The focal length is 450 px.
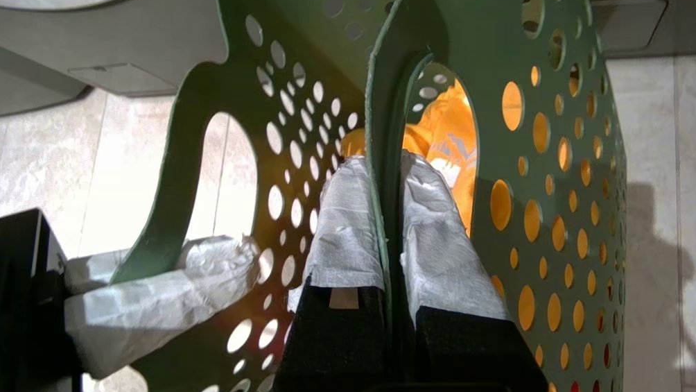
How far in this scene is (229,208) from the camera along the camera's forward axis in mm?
766

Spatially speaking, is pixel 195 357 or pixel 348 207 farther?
pixel 195 357

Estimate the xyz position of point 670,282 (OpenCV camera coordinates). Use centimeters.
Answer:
(37.6, 10.1, 52.5)

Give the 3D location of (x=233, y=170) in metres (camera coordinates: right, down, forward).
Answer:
(-0.198, -0.045, 0.778)

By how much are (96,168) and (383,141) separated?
97.6cm

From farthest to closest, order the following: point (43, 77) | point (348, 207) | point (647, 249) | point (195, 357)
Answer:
point (43, 77) > point (647, 249) > point (195, 357) > point (348, 207)

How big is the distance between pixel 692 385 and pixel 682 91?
34.5 centimetres

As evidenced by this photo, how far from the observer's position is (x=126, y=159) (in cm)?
89.3

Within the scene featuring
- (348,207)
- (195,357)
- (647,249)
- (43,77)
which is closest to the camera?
(348,207)

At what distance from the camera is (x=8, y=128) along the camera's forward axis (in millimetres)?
1062

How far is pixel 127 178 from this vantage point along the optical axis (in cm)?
88.3

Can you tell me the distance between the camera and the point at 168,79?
713 millimetres

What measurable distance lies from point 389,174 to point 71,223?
1.010 m

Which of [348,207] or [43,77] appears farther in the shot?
[43,77]

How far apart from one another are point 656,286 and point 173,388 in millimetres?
555

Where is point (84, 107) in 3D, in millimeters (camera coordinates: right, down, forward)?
(-578, -195, 971)

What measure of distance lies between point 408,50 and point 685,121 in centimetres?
58.8

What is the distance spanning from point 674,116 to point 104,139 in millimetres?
992

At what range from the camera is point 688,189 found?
0.534 metres

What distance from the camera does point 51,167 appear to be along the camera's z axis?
0.980 metres

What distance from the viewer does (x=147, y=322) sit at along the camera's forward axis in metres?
0.166

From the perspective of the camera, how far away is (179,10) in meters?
0.494
